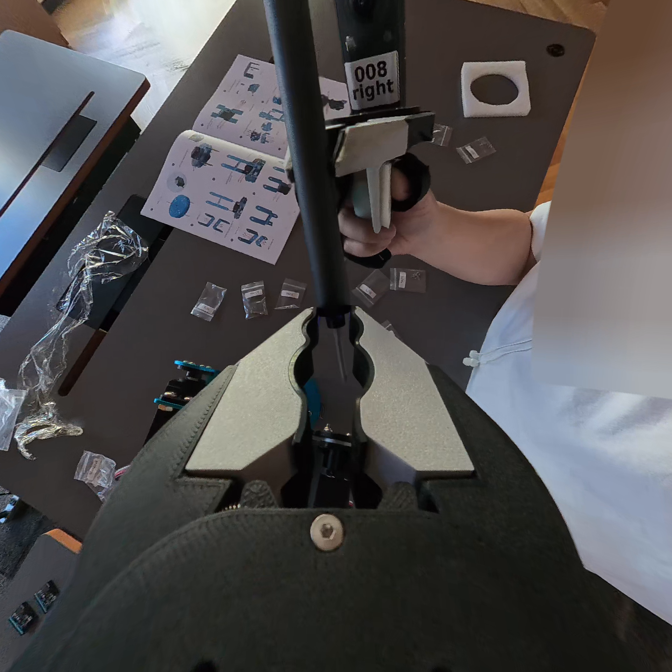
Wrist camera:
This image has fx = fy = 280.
I need to know which is nearer the camera, point <187, 489> or point <53, 164>. Answer in a sentence. It's point <187, 489>.
I need to know which is nearer the camera, point <107, 1> or point <65, 121>. Answer in a sentence. It's point <65, 121>.
I need to know which is nearer the camera, point <260, 217> or point <192, 490>. Answer in a sentence. It's point <192, 490>.
Can you tell how far point <444, 442> is from the camera in metres? Answer in a sentence. The depth is 0.070 m.
